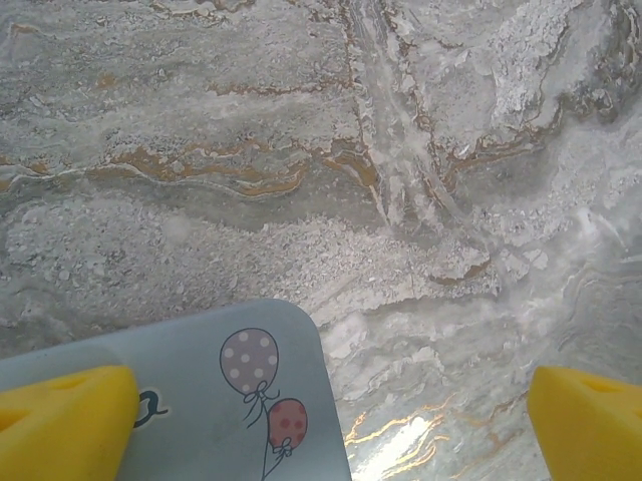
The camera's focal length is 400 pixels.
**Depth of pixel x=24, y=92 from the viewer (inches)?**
Pixel x=24, y=92 sits about 6.6in away.

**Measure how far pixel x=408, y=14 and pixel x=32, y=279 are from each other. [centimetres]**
Looks like 23.4cm.

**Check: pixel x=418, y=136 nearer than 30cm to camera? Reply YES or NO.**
YES.

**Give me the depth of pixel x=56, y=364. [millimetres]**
Somewhere near 93mm.

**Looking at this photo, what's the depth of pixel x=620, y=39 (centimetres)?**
It's 27.5cm away.

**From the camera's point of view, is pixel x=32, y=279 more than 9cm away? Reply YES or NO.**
YES.

